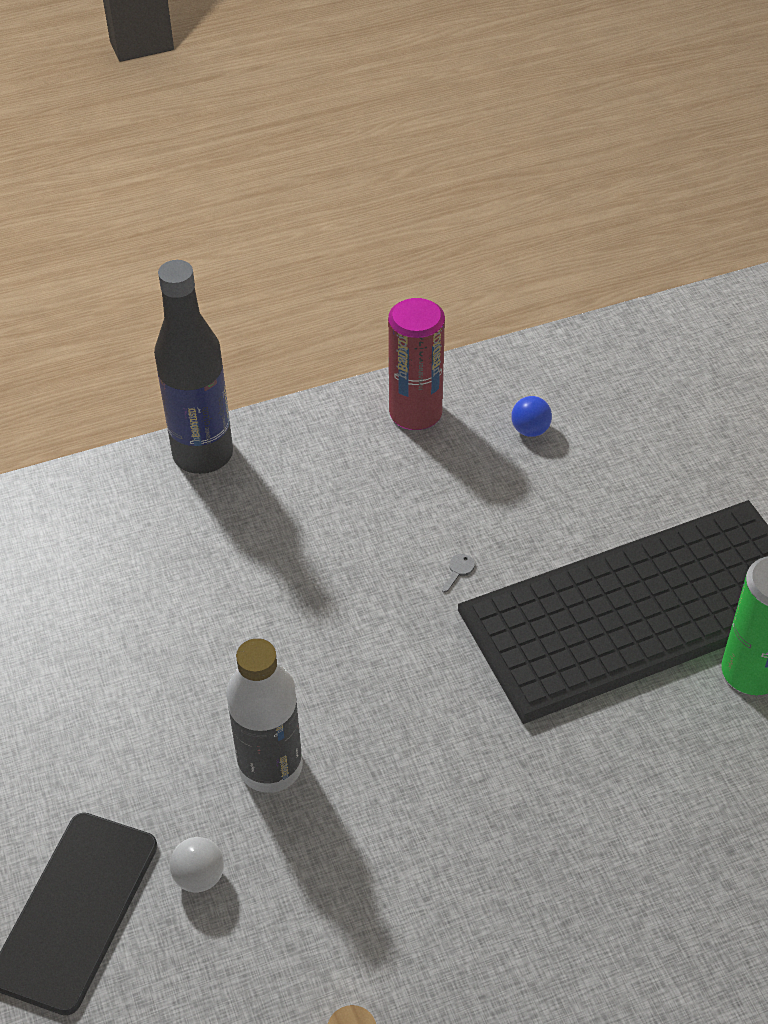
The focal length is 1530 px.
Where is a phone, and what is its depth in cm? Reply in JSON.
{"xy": [74, 913], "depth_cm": 118.0}
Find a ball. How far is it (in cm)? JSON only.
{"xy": [196, 864], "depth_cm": 117.1}
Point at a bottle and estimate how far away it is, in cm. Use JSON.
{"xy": [264, 718], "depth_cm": 116.9}
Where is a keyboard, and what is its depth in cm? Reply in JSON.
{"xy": [617, 612], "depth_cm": 134.9}
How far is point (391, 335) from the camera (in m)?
1.429
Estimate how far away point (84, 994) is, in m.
1.142
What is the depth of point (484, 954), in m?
1.164
